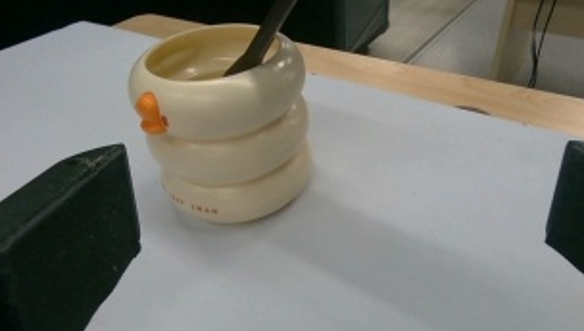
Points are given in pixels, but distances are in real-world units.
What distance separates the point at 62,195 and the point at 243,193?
0.602 ft

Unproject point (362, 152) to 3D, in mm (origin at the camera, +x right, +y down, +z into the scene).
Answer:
(54, -10, 317)

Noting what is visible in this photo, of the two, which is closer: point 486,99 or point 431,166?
point 431,166

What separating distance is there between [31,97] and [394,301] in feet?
1.346

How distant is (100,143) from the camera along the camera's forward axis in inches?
14.04

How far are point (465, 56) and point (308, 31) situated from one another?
84.8cm

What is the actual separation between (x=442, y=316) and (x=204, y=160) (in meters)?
0.150

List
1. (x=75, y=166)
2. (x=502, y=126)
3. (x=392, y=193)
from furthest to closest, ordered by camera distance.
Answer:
(x=502, y=126)
(x=392, y=193)
(x=75, y=166)

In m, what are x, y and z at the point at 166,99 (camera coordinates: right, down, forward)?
(-0.064, -0.034, 0.215)

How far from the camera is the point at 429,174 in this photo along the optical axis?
290 millimetres

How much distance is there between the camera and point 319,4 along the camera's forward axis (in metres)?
1.534

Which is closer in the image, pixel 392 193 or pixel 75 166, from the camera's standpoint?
pixel 75 166

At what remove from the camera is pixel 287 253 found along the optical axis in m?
0.247

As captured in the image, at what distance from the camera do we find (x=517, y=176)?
0.280 m

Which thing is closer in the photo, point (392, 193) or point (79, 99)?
point (392, 193)

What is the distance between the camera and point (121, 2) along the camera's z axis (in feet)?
4.393

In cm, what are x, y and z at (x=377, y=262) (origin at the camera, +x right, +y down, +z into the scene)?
(4.9, 5.5, 23.6)

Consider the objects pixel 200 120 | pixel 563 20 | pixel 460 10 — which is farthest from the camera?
pixel 460 10

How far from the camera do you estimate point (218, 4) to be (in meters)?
1.521

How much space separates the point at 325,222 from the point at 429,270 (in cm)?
6.9

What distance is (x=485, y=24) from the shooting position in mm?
2235

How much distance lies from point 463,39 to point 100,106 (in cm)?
210.3

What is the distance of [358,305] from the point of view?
0.216 m
